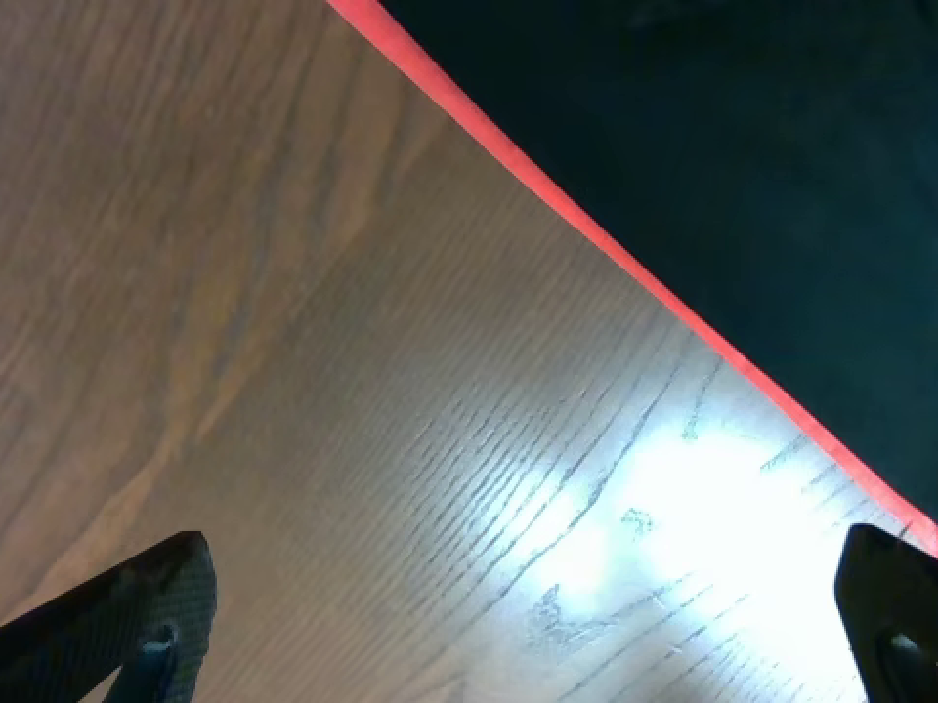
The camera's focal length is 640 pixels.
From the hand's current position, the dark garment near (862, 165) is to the right.
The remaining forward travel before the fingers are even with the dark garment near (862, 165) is 19.9 cm.
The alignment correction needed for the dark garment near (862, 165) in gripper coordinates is 14.1 cm to the right and 3.2 cm up.
